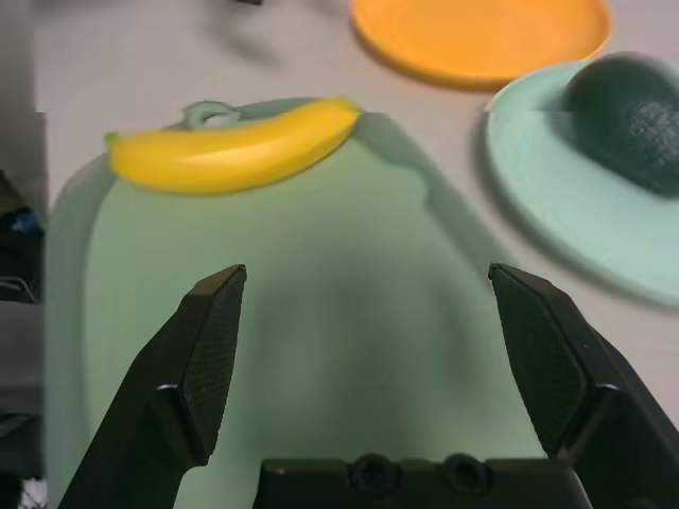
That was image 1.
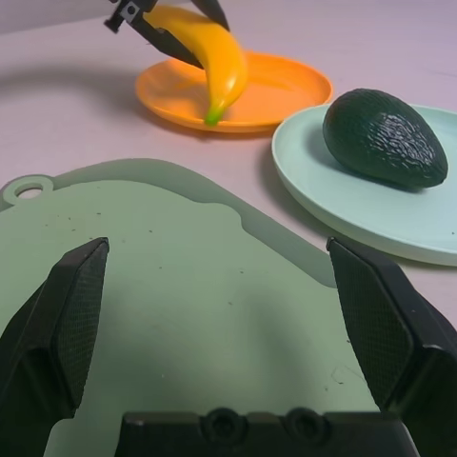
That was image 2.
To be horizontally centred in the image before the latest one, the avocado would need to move left.
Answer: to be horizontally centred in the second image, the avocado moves left.
